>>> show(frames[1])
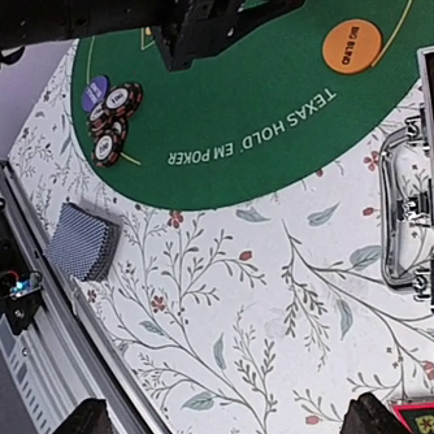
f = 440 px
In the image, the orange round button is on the right.
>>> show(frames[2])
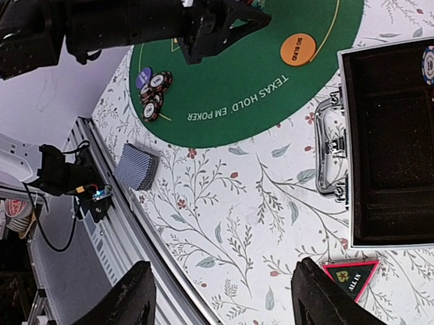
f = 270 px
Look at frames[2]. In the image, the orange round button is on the right.
